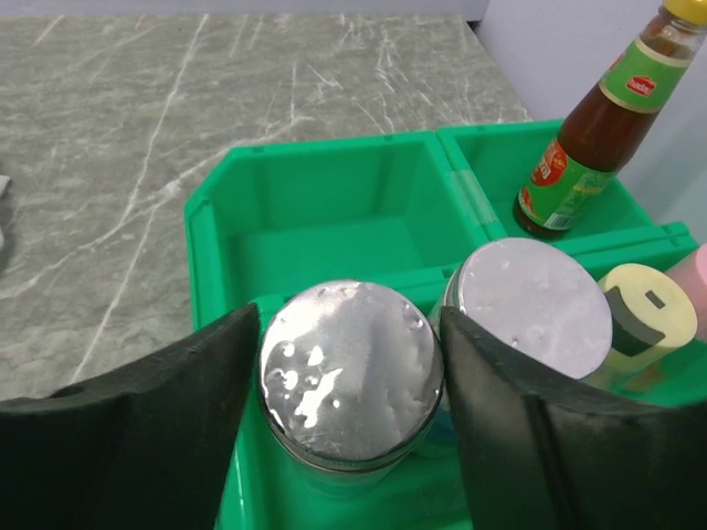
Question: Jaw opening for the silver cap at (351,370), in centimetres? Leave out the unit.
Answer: 5.1

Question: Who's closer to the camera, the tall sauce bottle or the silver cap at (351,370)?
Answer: silver cap

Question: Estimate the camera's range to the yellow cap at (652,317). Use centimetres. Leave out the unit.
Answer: 20.5

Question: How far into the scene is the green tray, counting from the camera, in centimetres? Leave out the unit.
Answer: 34.1

